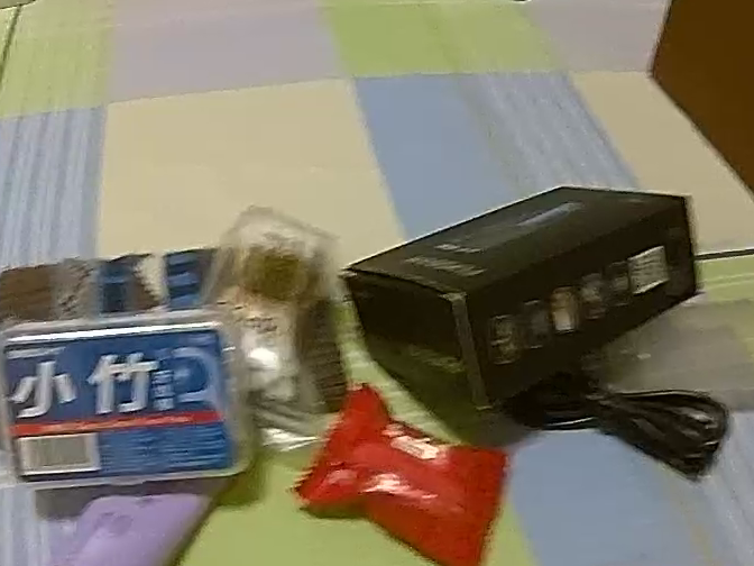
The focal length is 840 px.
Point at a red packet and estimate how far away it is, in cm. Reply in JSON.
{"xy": [429, 494], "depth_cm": 28.4}
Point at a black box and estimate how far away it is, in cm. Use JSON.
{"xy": [472, 311], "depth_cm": 27.5}
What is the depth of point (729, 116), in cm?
43.9
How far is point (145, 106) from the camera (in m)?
0.45
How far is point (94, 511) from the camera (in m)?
0.28
